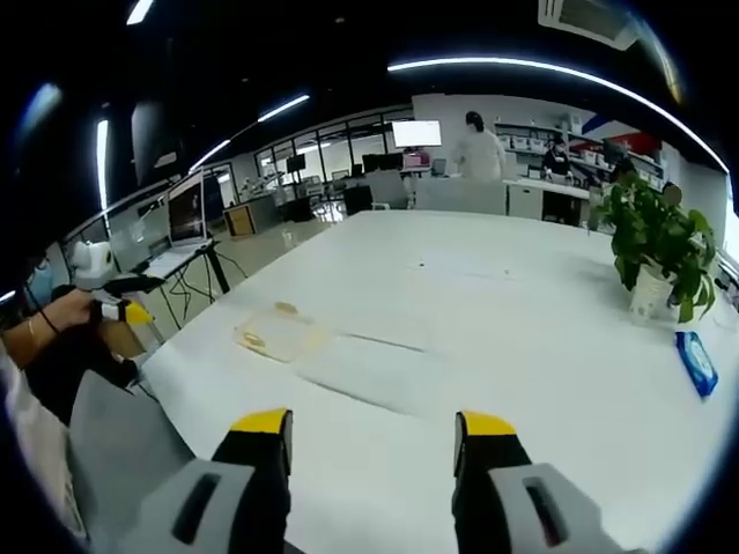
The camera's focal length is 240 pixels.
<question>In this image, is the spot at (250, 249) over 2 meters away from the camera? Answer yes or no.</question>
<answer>yes</answer>
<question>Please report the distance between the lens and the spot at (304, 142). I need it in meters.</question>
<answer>roughly 5.20 meters</answer>
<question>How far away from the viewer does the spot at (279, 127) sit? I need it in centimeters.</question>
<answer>roughly 484 centimeters</answer>
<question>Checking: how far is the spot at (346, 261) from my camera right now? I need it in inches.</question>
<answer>roughly 27 inches</answer>
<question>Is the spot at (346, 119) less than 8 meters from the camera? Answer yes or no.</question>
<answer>yes</answer>
